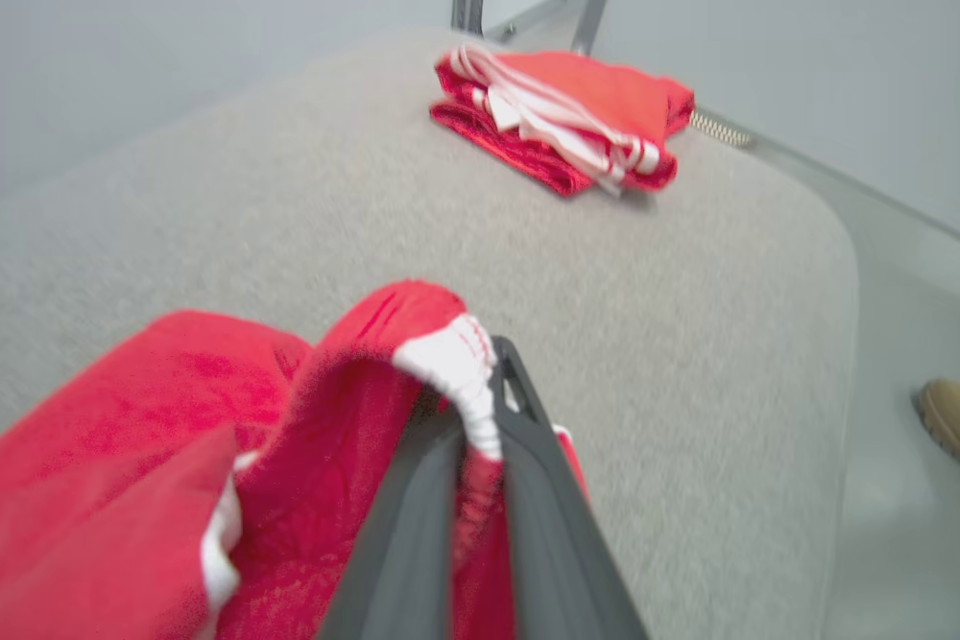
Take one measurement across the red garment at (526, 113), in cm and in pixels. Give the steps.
Actual size ~ 16.5 cm
Endpoints: (445, 92), (666, 150)
Apparent size = sqrt((666 - 445)**2 + (150 - 92)**2) = 228 px
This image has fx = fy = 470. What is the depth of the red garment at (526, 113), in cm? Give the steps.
Distance from the camera = focal length * actual size / apparent size = 470 * 16.5 / 228 = 34.0 cm
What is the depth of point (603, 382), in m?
0.238
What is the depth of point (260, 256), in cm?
24.9
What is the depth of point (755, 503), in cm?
21.8
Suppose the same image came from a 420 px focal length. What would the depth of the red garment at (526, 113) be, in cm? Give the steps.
Distance from the camera = focal length * actual size / apparent size = 420 * 16.5 / 228 = 30.4 cm
